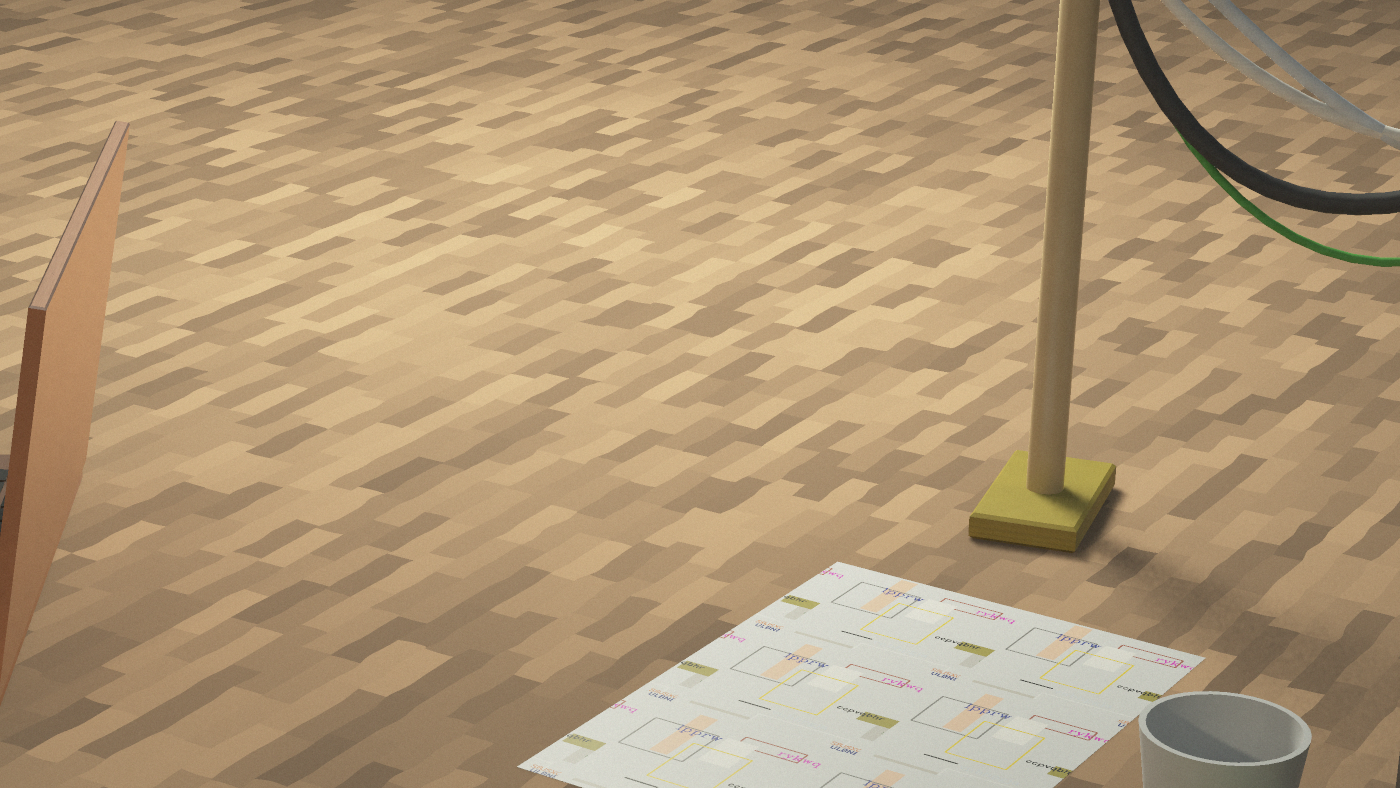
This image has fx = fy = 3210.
Q1. Please report the distance between the lens and point (803, 767).
A1. 1.47 m.

Q2. What's the camera's distance to point (429, 8)?
A2. 2.88 m.

Q3. How far apart are point (429, 8) and point (801, 642) in real space, point to point?
A3. 1.40 m.

Q4. Find the distance between point (1123, 720) and the camera.
A4. 1.53 m.

Q5. What's the 3D distance point (803, 767) to point (1123, 720)?
A5. 0.17 m.

Q6. Is point (70, 254) nearer than 4 m to the camera or not? True or false?
A6. True.

Q7. Could you check which is nearer to the camera, point (3, 392) or point (801, 642)?
A7. Point (801, 642).

Q8. Tell me how far into the scene point (818, 334) sits, measured from the camera.
A8. 2.05 m.

